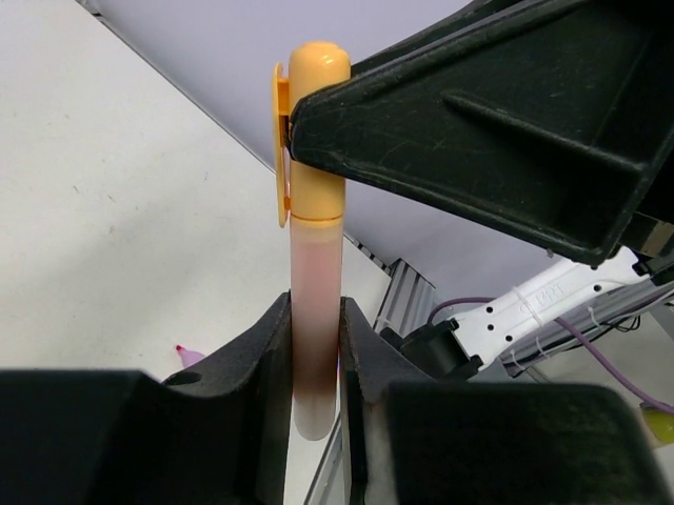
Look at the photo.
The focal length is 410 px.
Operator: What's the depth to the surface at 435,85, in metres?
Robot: 0.088 m
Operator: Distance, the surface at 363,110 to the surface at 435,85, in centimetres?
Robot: 1.6 cm
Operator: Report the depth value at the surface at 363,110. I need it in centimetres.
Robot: 8.8 cm
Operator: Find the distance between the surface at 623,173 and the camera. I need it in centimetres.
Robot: 9.4 cm
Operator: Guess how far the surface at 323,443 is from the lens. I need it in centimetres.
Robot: 46.3 cm
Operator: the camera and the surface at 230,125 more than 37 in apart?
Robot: No
